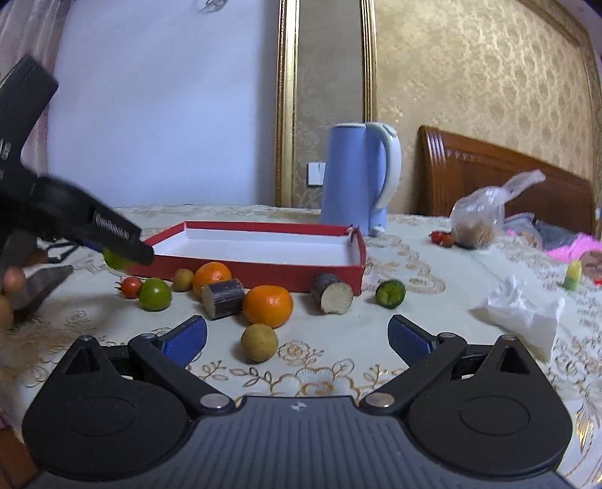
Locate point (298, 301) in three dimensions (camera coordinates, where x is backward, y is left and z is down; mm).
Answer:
(-296, -1, 54)

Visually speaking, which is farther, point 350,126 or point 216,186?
point 216,186

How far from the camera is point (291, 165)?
1053 mm

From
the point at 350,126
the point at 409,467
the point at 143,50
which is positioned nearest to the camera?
the point at 409,467

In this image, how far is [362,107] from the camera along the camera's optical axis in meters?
1.022

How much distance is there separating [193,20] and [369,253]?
1299 millimetres

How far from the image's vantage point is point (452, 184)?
1.076 metres

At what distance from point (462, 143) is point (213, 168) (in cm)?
114.2

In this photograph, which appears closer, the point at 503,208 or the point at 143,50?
the point at 503,208

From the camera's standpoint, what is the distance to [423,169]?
1155 millimetres

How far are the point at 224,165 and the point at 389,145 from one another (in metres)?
0.829

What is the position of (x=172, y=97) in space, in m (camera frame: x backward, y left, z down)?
(-1.014, 0.547, -0.668)

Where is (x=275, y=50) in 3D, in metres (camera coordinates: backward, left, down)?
(-0.988, 0.095, -0.858)

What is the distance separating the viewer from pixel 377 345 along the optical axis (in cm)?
21.9

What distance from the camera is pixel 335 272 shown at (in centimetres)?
29.9

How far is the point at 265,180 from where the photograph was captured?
1162 mm

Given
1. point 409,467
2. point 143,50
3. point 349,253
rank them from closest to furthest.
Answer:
point 409,467
point 349,253
point 143,50

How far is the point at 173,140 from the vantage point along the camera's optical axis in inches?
42.18

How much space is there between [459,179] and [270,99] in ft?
2.939

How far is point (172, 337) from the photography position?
0.313 feet

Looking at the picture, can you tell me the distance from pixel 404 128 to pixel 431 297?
1.049 metres

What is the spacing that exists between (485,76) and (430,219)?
3.558 ft

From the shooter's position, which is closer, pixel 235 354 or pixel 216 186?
pixel 235 354
